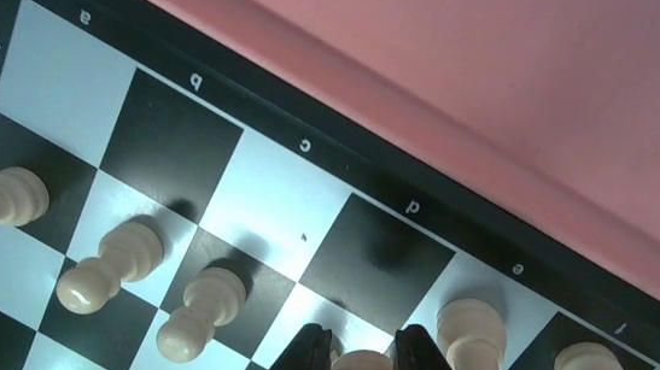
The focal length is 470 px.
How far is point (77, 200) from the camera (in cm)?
13.3
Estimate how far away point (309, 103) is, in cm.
11.7
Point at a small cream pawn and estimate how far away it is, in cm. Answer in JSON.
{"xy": [214, 298], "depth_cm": 12.5}
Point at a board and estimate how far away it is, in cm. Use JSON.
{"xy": [141, 121], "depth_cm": 12.3}
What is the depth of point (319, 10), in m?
0.122
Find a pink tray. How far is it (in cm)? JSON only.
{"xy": [547, 46], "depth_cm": 11.8}
